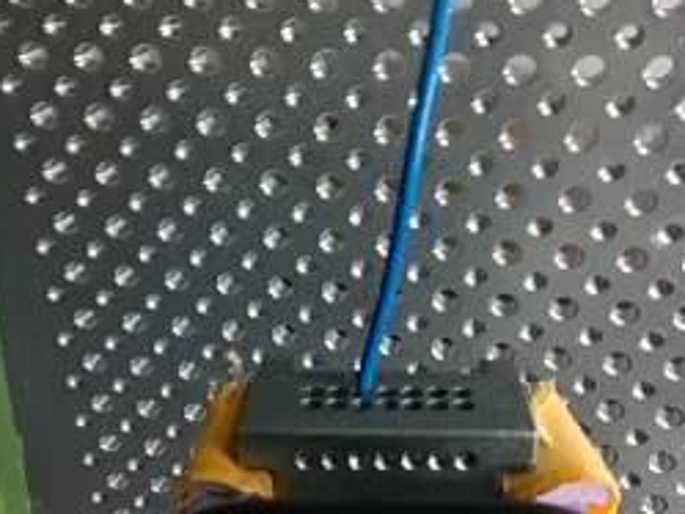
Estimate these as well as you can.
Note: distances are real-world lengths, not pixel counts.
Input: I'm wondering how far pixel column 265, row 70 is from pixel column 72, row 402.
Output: 16.7 centimetres
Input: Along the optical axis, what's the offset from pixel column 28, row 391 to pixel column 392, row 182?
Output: -7.3 centimetres
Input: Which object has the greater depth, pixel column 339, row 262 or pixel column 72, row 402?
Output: pixel column 72, row 402
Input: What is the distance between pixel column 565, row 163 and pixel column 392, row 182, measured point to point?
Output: 5.6 centimetres
